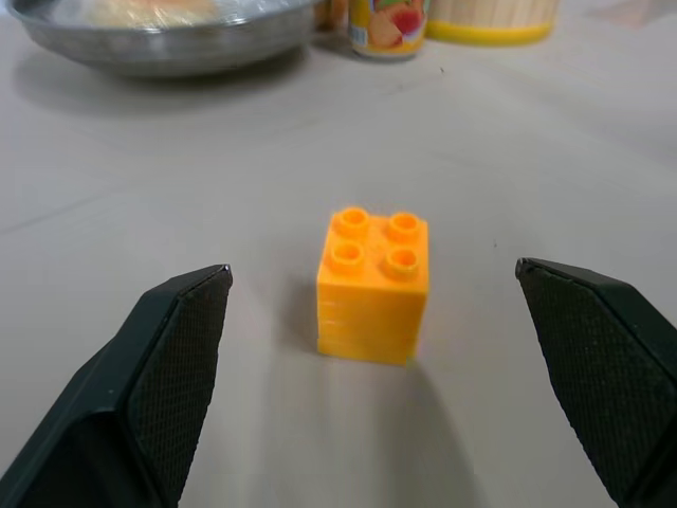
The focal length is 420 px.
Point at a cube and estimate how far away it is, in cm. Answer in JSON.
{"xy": [372, 285], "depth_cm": 11.5}
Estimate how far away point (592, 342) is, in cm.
7.3
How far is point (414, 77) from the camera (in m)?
0.31
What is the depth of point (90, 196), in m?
0.20
